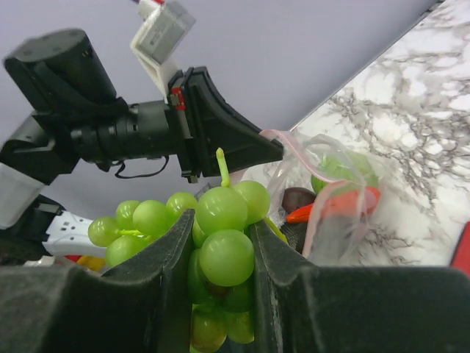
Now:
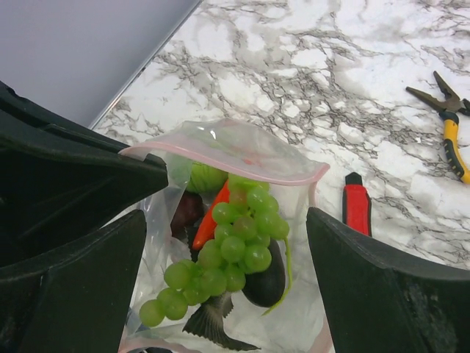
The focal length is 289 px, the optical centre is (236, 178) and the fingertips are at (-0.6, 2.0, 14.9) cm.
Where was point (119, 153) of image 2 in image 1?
[259, 133]
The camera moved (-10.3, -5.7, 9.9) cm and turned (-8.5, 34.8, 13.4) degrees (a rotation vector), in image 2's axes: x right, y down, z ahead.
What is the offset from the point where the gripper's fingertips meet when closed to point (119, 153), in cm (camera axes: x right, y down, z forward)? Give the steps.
Match in image 1: (259, 133)
Lens distortion: small
Corrected for the turn = (259, 133) rotated by (8.5, -34.8, -13.4) degrees = (45, 94)
Disparity in x = 45 − 119 = -74 px
Pixels from centre = 45 − 236 = -191 px
Depth = (focal length × move right − pixels from centre × move ahead) / disparity = (289 × (-10.3) − (-191) × 9.9) / (-74) = (-2976.7 − (-1890.9)) / (-74) = -1085.8 / (-74) = 14.7 cm
Right of the camera = (x − centre x) × depth / focal length = (119 − 236) × 14.7 / 289 = -6.0 cm
Down from the camera = (y − centre y) × depth / focal length = (153 − 178) × 14.7 / 289 = -1.3 cm
From the fingertips = (right, down, depth) − fingertips = (-6.0, -1.3, 14.7) − (-0.6, 2.0, 14.9) = (-5.4, -3.3, -0.2) cm
Is that point where the fingertips would close? no
